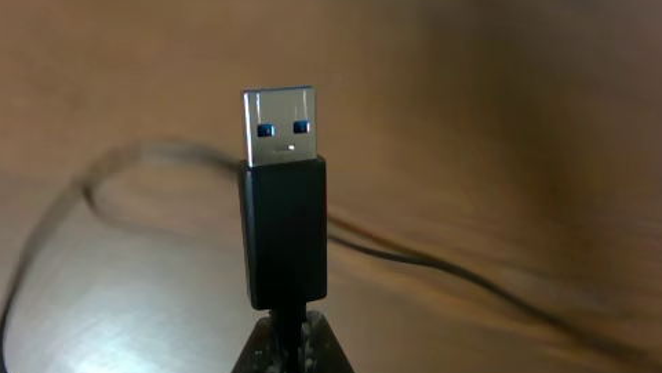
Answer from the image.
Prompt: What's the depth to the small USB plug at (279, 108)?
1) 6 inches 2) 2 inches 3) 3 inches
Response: 3

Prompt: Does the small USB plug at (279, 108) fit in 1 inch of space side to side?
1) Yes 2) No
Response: 1

